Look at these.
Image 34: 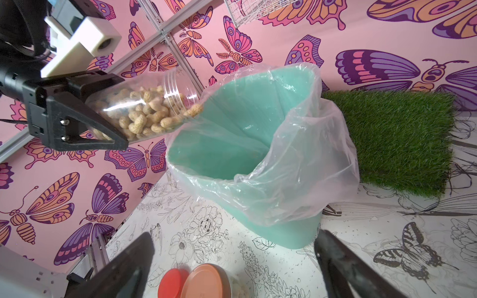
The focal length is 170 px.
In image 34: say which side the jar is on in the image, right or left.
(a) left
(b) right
a
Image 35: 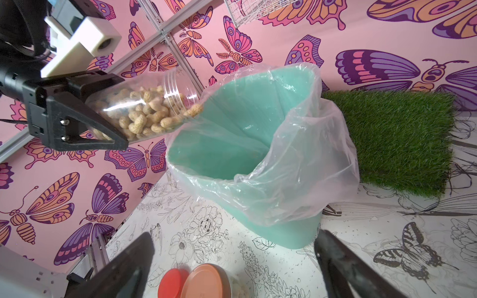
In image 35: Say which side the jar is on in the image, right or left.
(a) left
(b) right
a
